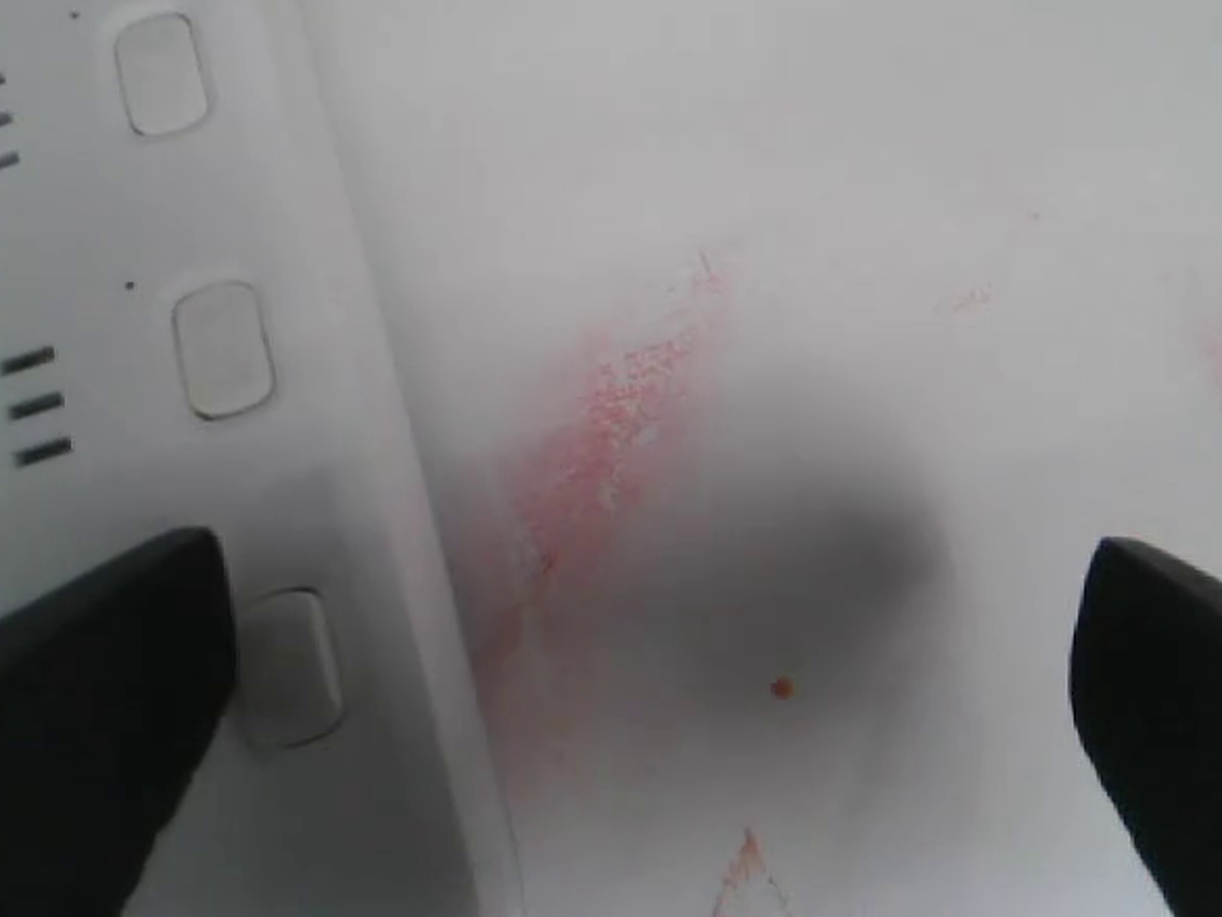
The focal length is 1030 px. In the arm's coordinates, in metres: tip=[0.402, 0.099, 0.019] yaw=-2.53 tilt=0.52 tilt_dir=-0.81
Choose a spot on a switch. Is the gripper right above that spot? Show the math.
Switch: pixel (163, 86)
Going straight down, the gripper lands at: (663, 636)
Gap right in the image ≈ -0.068 m
Gap up in the image ≈ 0.073 m
Image right, in the arm's axes = (cos(yaw), sin(yaw)) = (cos(-2.53), sin(-2.53)) = (-0.819, -0.574)
Image up, in the arm's axes = (-sin(yaw), cos(yaw)) = (0.574, -0.819)
Move = gap right · image right + gap up · image up = -0.068 · (-0.819, -0.574) + 0.073 · (0.574, -0.819) = (0.098, -0.021) m
Goal = tip + move = (0.402, 0.099) + (0.098, -0.021) = (0.500, 0.078) m
Length of the move = √(0.098² + (-0.021)²) = 0.100 m
Lined up (within 0.02 m)? 0.100 ≥ 0.02, so no
